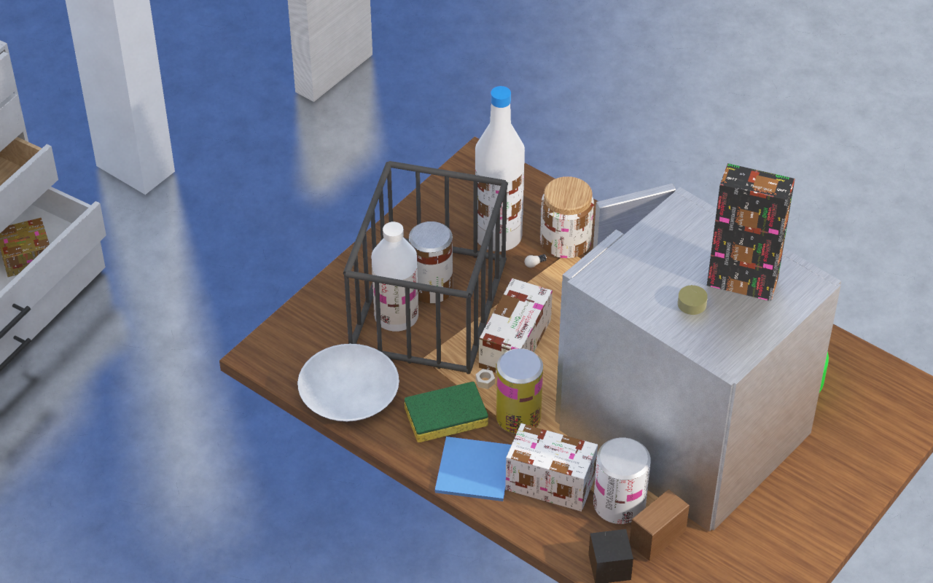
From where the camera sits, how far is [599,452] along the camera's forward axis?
2725 mm

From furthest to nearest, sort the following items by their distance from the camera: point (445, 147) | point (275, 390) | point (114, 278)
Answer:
point (445, 147), point (114, 278), point (275, 390)

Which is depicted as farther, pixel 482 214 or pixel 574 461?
pixel 482 214

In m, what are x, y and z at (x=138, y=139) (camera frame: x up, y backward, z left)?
(0.324, -4.216, 0.700)

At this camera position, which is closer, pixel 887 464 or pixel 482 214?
pixel 887 464

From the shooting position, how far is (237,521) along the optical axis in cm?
372.9

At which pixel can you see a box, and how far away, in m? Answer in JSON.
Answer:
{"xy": [749, 231], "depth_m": 2.558}

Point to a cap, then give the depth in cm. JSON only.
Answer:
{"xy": [692, 299], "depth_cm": 261.5}

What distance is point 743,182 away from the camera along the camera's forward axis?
8.263ft

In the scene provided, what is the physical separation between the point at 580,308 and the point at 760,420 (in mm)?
289

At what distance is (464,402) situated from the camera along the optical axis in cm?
289.5

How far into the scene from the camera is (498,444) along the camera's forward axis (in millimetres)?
2867

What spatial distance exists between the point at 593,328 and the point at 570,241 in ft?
1.429

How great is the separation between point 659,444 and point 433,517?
3.548ft

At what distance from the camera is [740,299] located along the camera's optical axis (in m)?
2.638

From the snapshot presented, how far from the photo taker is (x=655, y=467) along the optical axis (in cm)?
276.9

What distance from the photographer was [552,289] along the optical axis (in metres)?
3.084

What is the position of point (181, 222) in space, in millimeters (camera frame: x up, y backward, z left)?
(149, -4274, 616)

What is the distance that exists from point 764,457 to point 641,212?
0.386 metres
